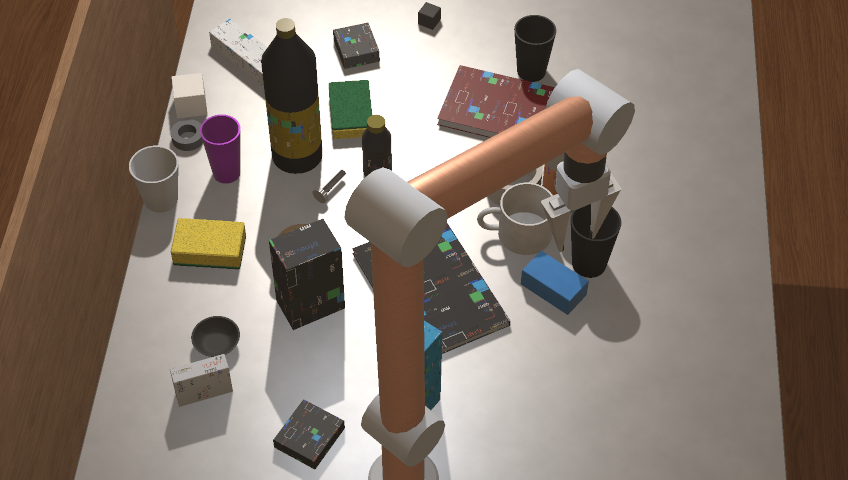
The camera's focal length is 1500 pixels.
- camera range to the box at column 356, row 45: 2.7 metres.
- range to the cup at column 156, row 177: 2.5 metres.
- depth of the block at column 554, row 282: 2.4 metres.
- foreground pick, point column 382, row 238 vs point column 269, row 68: Point column 382, row 238.
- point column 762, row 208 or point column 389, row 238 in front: Point column 389, row 238.
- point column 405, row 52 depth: 2.7 metres.
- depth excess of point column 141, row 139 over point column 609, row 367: 0.7 metres.
